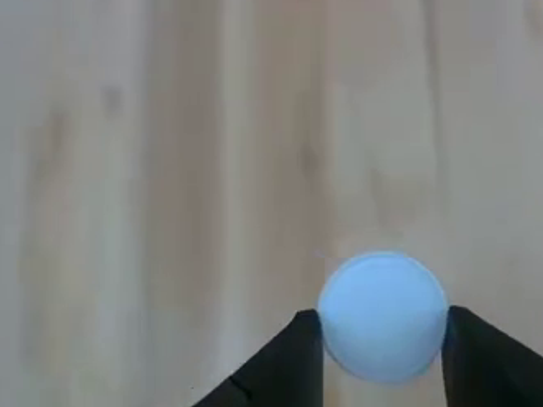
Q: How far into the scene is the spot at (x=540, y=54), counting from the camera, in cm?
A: Somewhere near 21.6 centimeters.
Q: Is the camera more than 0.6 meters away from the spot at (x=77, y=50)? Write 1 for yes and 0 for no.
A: 0
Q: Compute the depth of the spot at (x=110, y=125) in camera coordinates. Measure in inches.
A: Depth: 9.6 inches.
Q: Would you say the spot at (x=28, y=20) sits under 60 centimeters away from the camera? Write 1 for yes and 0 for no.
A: 1
